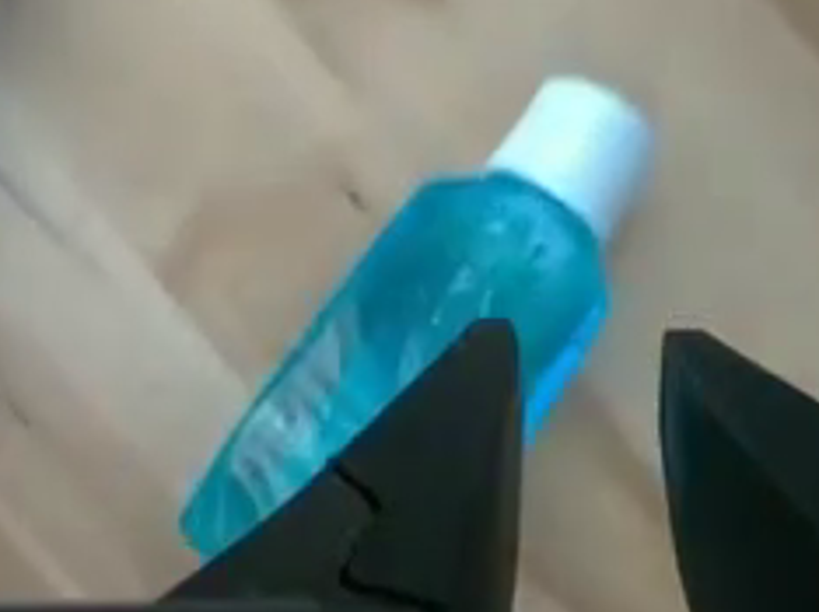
**With y measured upward from the image's bottom edge, which of the white cap at pixel (575,148) or the small teal bottle at pixel (491,246) comes first when sorting by y ascending?
A. the white cap
B. the small teal bottle**
B

**Suppose the planner flips the frame vertically. Which side, left or right, holds the white cap at pixel (575,148)?
A. left
B. right**
B

**If I poke the white cap at pixel (575,148) on its right side, will it slide toward the centre of the photo?
A. yes
B. no**
A

